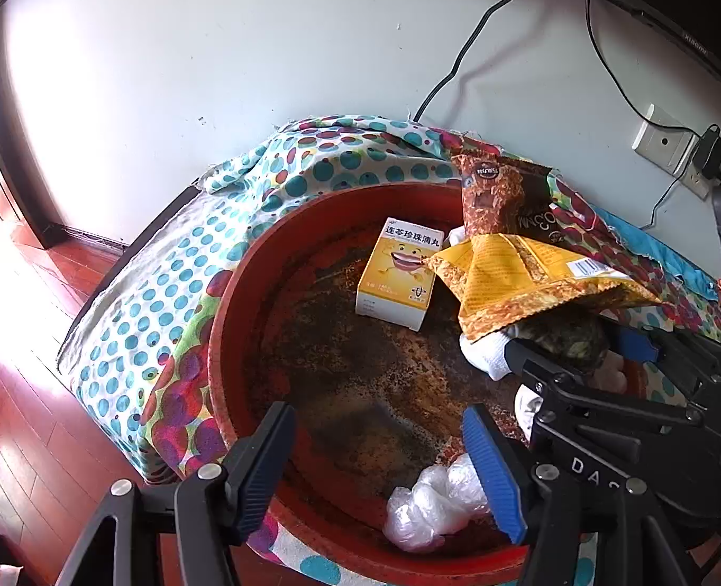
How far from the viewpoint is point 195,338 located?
0.226 metres

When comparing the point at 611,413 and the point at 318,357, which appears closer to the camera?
the point at 611,413

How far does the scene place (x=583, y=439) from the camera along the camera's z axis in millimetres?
84

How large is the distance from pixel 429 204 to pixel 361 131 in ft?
0.550

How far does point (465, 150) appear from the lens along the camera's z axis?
26.7 cm

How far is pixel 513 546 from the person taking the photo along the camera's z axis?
0.457 feet

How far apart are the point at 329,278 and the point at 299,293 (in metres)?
0.029

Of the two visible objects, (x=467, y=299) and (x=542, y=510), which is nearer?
(x=542, y=510)

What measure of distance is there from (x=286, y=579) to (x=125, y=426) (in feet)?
1.785

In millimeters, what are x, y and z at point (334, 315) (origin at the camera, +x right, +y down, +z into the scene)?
(-20, 17, 248)

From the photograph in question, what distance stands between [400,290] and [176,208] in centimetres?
55.6

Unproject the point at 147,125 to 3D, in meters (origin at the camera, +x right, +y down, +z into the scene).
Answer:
(-0.506, -0.405, 0.572)

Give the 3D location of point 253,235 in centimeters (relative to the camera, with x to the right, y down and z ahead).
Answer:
(-10.3, -5.6, 29.9)

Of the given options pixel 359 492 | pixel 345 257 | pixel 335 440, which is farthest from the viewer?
pixel 345 257

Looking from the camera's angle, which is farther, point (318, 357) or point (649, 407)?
point (318, 357)

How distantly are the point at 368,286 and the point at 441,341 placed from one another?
0.069 metres

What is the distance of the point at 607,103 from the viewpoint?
292 mm

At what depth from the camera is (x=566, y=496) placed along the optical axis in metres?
0.056

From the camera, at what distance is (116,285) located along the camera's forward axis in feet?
1.452

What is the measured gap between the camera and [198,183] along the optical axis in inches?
23.41

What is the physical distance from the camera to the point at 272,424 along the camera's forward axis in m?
0.097

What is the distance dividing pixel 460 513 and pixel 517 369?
84mm

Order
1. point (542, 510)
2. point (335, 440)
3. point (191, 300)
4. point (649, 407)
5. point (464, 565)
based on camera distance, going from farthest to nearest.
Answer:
point (191, 300), point (335, 440), point (464, 565), point (649, 407), point (542, 510)
